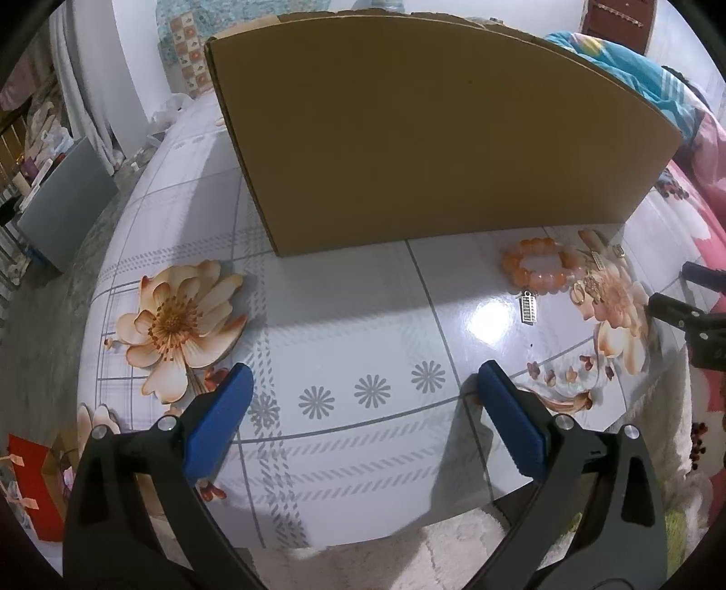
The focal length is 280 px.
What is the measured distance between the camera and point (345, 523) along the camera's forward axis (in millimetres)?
83

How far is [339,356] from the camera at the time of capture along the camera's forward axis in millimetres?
120

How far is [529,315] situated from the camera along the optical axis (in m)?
0.129

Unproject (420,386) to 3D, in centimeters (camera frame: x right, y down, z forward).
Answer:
(2.3, 4.2, 11.3)

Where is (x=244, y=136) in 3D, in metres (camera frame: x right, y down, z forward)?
(-0.043, -0.054, 0.081)

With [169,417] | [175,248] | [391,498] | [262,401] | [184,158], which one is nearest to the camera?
[169,417]

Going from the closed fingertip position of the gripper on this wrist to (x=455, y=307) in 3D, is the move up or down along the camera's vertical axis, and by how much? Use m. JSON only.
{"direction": "up", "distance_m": 0.026}

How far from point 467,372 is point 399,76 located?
120 mm

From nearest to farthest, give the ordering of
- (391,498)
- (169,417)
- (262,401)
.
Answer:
(169,417)
(391,498)
(262,401)

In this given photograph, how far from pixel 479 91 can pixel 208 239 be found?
16.6 centimetres

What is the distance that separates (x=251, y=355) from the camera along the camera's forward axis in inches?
4.72

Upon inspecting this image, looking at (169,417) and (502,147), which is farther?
(502,147)

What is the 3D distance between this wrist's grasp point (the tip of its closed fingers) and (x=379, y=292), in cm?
3.4

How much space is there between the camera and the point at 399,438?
102 mm

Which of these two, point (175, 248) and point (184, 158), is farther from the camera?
point (184, 158)

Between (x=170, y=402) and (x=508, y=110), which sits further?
(x=170, y=402)

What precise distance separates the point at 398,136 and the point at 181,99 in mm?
1956

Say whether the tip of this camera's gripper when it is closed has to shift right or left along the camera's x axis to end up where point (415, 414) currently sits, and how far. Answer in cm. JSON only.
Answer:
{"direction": "right", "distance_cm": 2.1}

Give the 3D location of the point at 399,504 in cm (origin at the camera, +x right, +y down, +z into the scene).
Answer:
(1.3, 8.7, 8.7)

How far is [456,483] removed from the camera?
0.297 feet

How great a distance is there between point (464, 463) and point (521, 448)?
0.123 feet

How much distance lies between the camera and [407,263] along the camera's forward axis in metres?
0.145

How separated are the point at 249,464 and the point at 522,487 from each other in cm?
12.1

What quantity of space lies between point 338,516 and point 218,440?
0.057m

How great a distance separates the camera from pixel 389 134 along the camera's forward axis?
90 mm

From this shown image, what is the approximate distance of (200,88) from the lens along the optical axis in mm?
1244

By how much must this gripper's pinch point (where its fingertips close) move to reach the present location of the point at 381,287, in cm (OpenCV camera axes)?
(0.8, -3.6, 0.7)
